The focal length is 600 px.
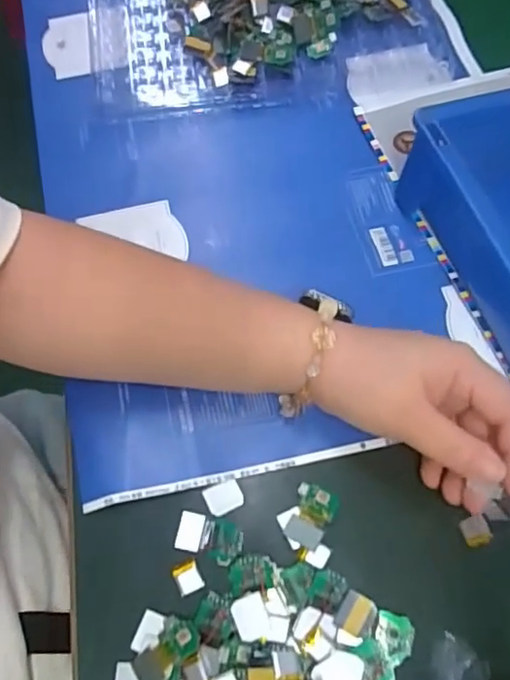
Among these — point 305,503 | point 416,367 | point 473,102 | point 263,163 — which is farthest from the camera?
point 263,163

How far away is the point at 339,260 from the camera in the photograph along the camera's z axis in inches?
17.10

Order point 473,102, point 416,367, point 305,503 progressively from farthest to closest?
point 473,102 → point 305,503 → point 416,367

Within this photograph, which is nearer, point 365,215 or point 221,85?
point 365,215

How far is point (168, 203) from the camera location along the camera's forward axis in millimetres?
450

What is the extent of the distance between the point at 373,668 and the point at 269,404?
0.521ft

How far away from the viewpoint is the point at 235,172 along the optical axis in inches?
17.95

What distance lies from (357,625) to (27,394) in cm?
34.1

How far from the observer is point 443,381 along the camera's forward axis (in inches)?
12.59

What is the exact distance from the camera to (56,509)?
428mm

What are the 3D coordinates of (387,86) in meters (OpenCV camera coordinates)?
(0.108, -0.207, 0.504)

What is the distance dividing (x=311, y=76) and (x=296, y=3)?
6.0 cm

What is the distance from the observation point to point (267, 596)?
32.8 cm

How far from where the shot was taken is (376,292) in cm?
42.9

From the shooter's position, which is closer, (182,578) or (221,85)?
(182,578)

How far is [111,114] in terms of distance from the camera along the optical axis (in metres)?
0.48

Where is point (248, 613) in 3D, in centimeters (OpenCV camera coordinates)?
(-0.4, 14.9, 32.1)

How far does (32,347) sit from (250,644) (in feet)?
0.66

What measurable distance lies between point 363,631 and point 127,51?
0.47 metres

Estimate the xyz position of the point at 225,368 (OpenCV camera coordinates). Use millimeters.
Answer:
(-17, 17, 352)

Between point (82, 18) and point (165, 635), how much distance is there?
0.50 meters

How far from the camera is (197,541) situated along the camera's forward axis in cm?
34.6
